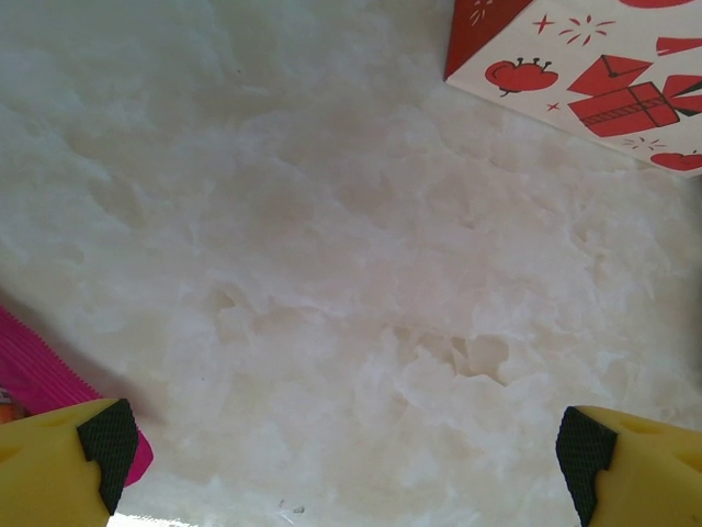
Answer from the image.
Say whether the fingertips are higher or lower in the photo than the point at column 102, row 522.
Higher.

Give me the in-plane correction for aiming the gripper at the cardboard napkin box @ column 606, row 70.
Right: 0.130 m; up: 0.066 m.

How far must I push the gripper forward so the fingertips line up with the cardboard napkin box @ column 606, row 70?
About 0.169 m.

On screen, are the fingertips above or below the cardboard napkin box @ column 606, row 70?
Below.

